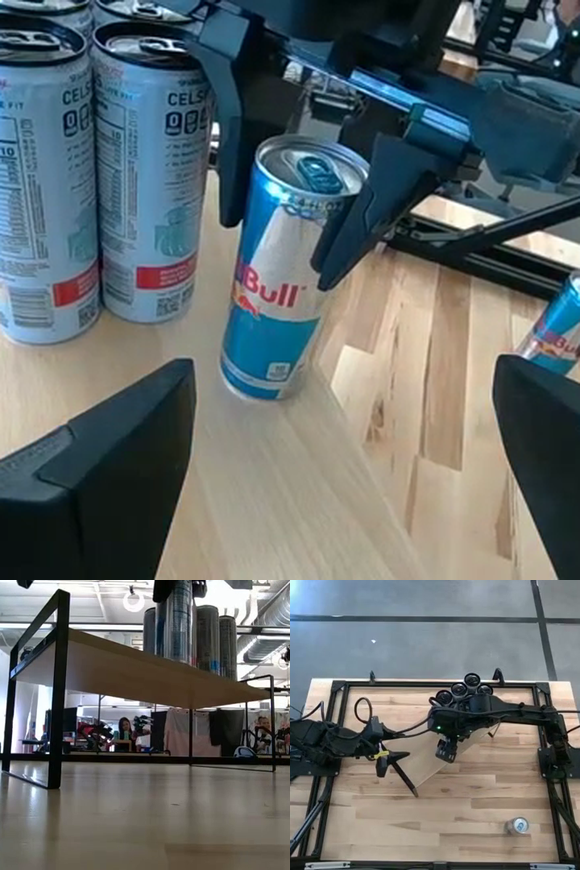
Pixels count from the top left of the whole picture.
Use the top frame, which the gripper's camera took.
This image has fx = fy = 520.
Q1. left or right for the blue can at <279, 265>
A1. Left!

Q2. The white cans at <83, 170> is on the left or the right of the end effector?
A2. Easy: left.

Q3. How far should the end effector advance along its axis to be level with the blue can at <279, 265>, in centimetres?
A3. Roughly 12.6 centimetres.

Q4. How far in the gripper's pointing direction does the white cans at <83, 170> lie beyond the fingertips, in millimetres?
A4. Something like 135 millimetres.

